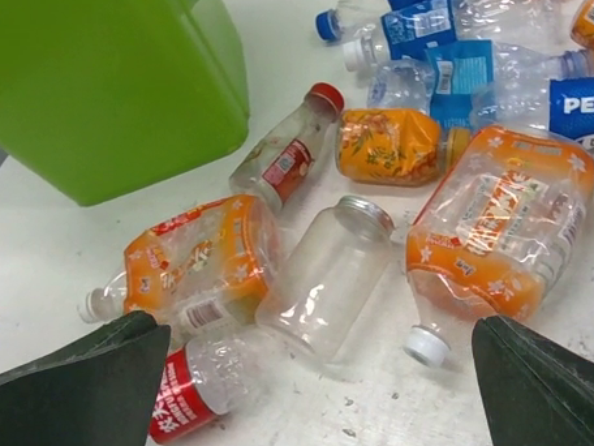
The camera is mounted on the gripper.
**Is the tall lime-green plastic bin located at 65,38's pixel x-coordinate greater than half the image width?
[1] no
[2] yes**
[1]

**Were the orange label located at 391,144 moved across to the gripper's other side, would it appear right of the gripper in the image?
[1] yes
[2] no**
[2]

